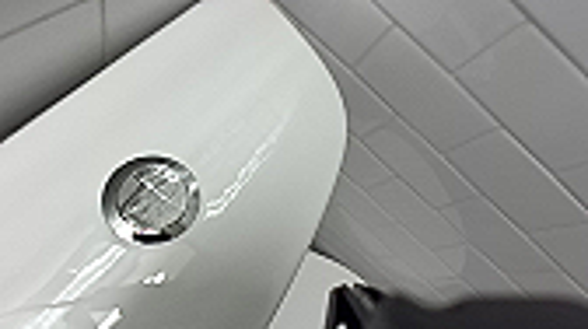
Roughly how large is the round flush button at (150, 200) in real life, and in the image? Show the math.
Real size ≈ 5.7 cm
Edge pixels: (150, 159), (150, 243)
Apparent size = 243 − 159 = 84 px
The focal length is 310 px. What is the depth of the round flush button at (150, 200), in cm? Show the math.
Distance from the camera = focal length × real size / apparent size = 310 × 5.7 / 84 = 21.0 cm
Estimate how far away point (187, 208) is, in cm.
21.8
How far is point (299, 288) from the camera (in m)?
0.593
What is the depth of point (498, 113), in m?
0.321
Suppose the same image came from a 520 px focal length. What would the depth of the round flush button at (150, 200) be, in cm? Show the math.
Distance from the camera = focal length × real size / apparent size = 520 × 5.7 / 84 = 35.3 cm
